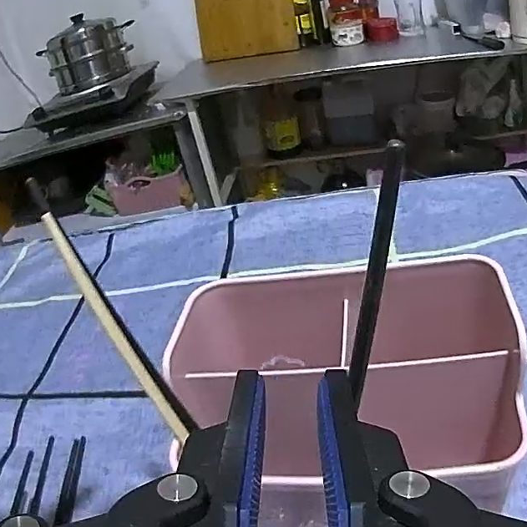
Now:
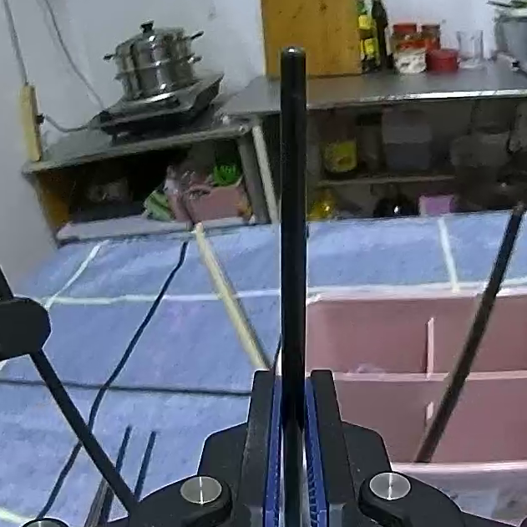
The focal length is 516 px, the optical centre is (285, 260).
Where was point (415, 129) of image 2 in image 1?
[357, 100]
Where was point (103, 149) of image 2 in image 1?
[38, 147]
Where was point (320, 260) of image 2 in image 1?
[247, 243]
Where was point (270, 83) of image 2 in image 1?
[205, 66]
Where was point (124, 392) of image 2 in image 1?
[45, 400]
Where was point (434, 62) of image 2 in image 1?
[373, 32]
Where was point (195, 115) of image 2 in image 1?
[130, 105]
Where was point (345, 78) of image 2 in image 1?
[281, 55]
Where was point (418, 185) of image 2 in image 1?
[364, 159]
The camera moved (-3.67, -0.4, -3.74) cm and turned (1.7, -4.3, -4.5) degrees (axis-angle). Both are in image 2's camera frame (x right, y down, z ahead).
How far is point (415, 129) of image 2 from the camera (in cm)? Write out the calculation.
Match in image 1: (357, 100)
Lens distortion: too large to triangulate
Depth ≈ 153.7 cm
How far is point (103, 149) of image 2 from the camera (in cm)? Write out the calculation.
Match in image 1: (38, 147)
Lens distortion: too large to triangulate
Depth ≈ 137.3 cm
